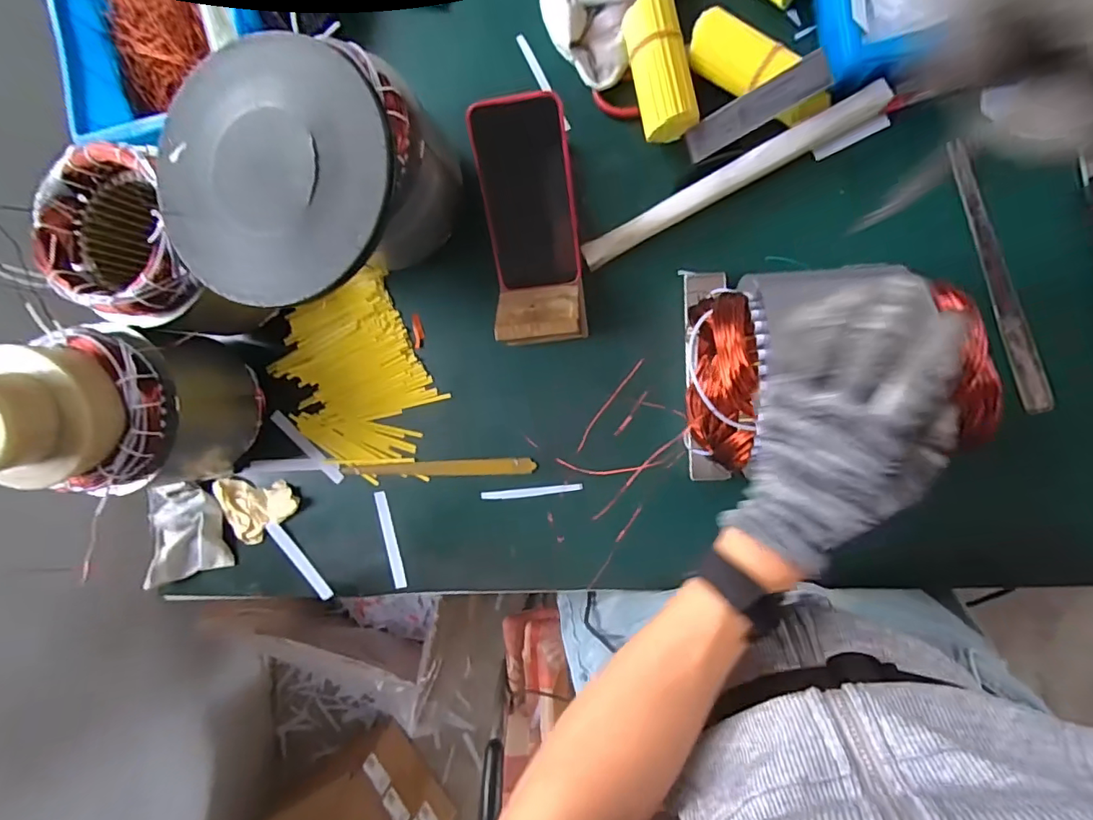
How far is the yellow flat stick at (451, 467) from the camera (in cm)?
57.8
